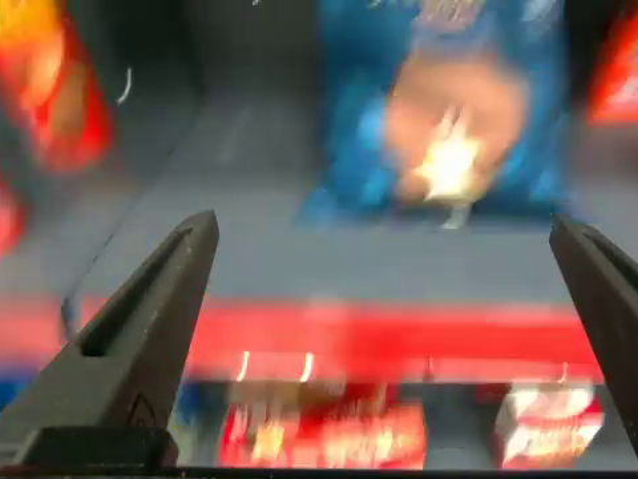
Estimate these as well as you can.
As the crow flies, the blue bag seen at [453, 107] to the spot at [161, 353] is 250 millimeters.
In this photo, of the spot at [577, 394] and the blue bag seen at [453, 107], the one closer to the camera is the blue bag seen at [453, 107].
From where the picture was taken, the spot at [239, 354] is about 281 millimeters away.
